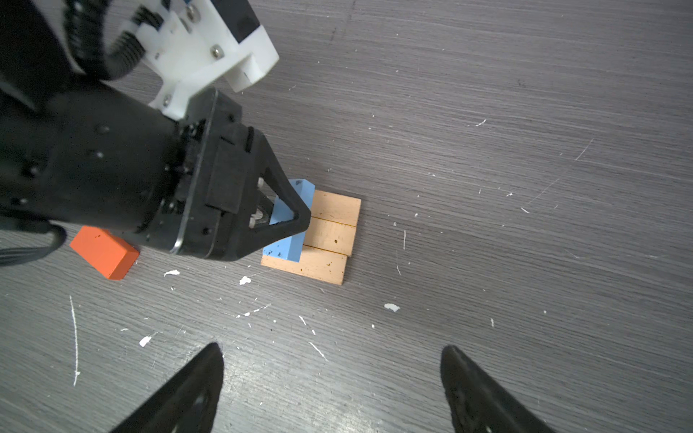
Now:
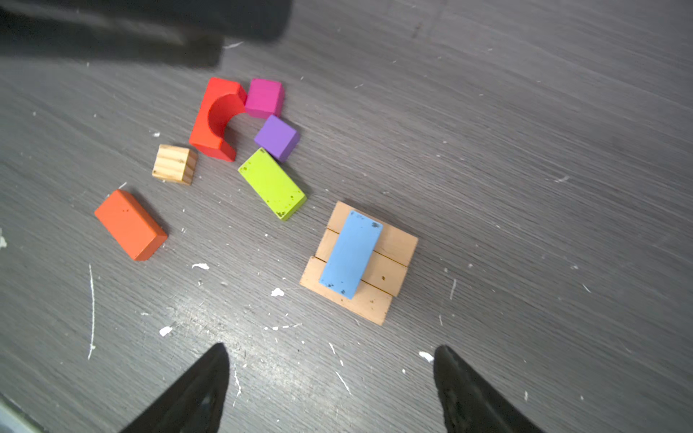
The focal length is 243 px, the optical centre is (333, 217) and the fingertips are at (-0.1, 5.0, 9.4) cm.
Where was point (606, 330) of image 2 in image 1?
[551, 243]
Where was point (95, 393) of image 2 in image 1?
[83, 418]
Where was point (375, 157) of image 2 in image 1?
[315, 142]
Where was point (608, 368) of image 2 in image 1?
[562, 278]
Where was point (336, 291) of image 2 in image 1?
[293, 261]
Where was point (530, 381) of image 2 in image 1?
[493, 307]
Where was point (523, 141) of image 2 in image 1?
[441, 99]
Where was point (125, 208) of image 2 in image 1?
[97, 234]
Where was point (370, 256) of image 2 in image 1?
[319, 224]
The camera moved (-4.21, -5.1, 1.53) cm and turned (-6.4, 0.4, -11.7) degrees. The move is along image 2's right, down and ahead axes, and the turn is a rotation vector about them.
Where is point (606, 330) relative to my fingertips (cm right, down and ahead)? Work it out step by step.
Same point in image 1: (551, 243)
Lens distortion: small, but non-square pixels can throw off triangulation
Depth by eye: about 19.8 cm
Right of the camera: about 22.4 cm
Down from the camera: about 8.6 cm
From the fingertips = (right, down, depth) - fingertips = (22.4, 8.6, 19.8) - (-0.1, 5.0, 9.4) = (22.5, 3.6, 10.4) cm
Would the fingertips close on that exact spot? no
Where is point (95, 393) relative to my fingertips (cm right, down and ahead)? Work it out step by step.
Same point in image 1: (83, 418)
Lens distortion: small
Corrected for the turn = (83, 418) rotated by (6.4, -0.4, 11.7) degrees = (66, 328)
Parallax in y = 328 - 393 = -65 px
Pixels from centre = 328 - 217 = 111 px
Depth = (focal length * move down - pixels from centre * move ahead) / parallax = (243 * (-5.1) - 111 * 1.53) / (-65) = (-1239.3 - 169.83) / (-65) = -1409.13 / (-65) = 21.7 cm
Right of the camera: about -21.3 cm
Down from the camera: about 14.8 cm
From the fingertips = (right, down, depth) - fingertips = (-21.3, 14.8, 21.7) - (-0.1, 5.0, 9.4) = (-21.2, 9.8, 12.3) cm
Would the fingertips close on that exact spot? no
